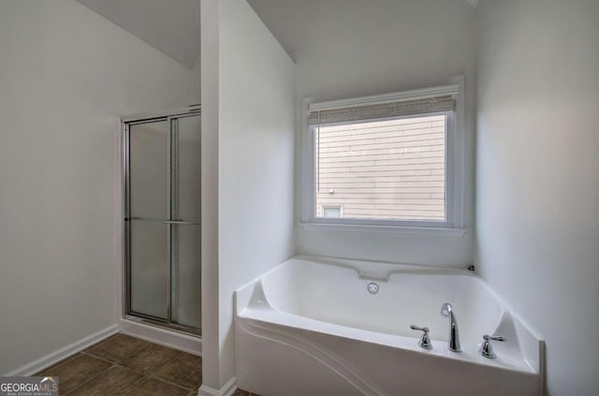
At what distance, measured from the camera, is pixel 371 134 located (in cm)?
222

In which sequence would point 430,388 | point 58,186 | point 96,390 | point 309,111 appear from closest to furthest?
point 430,388 < point 96,390 < point 58,186 < point 309,111

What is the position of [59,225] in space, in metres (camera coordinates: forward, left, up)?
(1.81, 1.69, -0.19)

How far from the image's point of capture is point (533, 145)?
1.13 metres

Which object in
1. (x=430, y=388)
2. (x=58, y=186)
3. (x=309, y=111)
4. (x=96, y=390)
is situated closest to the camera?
(x=430, y=388)

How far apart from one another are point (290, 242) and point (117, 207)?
4.96ft

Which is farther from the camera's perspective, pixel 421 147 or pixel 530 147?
pixel 421 147

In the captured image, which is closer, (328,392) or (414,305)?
(328,392)

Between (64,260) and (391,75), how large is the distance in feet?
9.35

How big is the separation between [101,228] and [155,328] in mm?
906

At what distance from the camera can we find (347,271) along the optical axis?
2156mm

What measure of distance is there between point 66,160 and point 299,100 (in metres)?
1.87

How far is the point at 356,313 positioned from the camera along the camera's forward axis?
208cm

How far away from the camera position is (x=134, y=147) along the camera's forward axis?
86.8 inches

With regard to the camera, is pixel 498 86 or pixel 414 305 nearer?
pixel 498 86

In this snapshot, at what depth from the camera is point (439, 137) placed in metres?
2.04

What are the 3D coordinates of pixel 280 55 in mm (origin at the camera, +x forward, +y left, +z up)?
(2100, 156, 1159)

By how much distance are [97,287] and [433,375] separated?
239 cm

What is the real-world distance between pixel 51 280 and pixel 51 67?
1456 mm

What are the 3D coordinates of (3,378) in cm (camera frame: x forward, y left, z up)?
(150, 173, -105)

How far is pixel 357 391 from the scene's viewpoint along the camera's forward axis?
4.09ft

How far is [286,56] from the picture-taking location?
2225mm

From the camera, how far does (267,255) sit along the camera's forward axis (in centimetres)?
193
